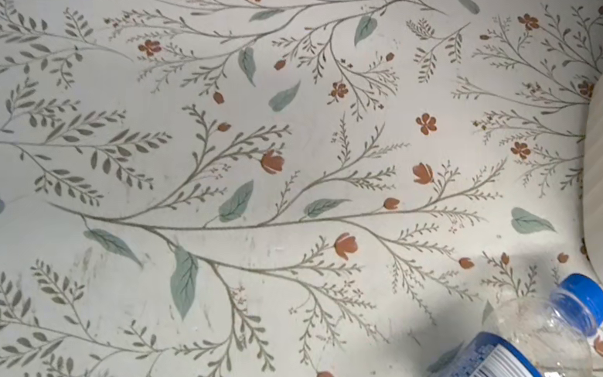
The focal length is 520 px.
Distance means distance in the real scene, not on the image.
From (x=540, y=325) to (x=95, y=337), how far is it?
0.250 meters

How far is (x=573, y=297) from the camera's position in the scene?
287 mm

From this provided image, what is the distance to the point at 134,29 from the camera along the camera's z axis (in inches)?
16.03

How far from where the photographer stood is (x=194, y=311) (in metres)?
0.328

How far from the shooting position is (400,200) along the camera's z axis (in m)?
0.355

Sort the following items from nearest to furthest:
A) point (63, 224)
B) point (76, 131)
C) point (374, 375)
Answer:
point (374, 375) → point (63, 224) → point (76, 131)

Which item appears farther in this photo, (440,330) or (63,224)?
(63,224)

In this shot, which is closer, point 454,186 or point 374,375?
point 374,375

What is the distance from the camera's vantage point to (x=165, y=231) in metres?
0.347

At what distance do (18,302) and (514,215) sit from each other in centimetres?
30.6

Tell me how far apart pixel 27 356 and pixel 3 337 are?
0.056 ft

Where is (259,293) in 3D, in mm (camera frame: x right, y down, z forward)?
(-21, 57, 332)

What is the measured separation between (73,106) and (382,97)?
0.213 metres

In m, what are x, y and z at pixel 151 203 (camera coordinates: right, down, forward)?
(-0.090, 0.006, 0.354)

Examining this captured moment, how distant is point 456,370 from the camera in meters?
0.275

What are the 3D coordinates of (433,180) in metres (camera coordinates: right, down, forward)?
(0.095, -0.006, 0.360)

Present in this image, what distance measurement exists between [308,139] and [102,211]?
13.4cm

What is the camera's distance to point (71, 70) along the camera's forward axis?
0.392m

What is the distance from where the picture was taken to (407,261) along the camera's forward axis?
33.9 cm

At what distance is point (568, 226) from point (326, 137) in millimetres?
182

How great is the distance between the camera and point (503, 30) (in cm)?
41.6

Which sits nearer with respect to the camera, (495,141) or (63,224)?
(63,224)

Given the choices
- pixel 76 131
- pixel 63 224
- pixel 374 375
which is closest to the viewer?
pixel 374 375
